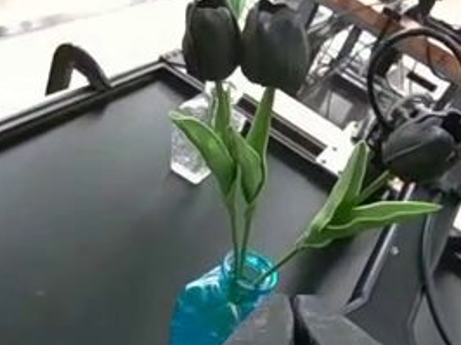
Query: Which one's nearer, the blue vase at x=219, y=299 or the dark tulip at x=272, y=37?
Result: The dark tulip.
Query: How wide is the dark tulip at x=272, y=37, for grasping purposes? Answer in centimetres.
Result: ~4 centimetres.
